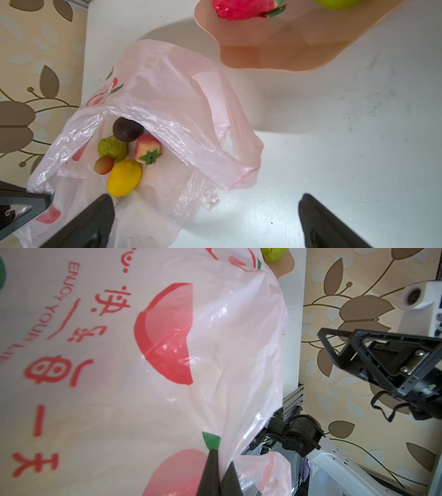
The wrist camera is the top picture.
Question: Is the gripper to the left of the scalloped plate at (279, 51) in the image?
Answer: Yep

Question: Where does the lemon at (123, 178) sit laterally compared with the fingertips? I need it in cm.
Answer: Something like 17.1 cm to the left.

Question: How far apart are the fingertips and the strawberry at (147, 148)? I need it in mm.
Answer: About 302 mm from the strawberry at (147, 148).

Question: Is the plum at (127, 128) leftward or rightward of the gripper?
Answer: The answer is left.

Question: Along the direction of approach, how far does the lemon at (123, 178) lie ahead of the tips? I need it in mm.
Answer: I'd say 222 mm.

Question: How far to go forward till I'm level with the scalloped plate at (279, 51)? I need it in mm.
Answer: 173 mm.

